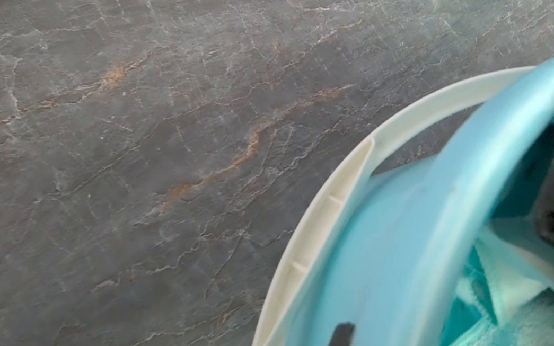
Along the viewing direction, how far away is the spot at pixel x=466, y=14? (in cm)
I'd say 34 centimeters.
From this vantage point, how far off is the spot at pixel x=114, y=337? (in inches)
The spot at pixel x=114, y=337 sits about 10 inches away.
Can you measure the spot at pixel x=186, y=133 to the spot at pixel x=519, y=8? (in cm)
About 37 centimeters.
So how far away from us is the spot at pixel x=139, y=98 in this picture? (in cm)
Roughly 30 centimeters.
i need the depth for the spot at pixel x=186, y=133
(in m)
Looks like 0.30 meters.
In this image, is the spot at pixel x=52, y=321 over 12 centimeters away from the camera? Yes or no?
Yes
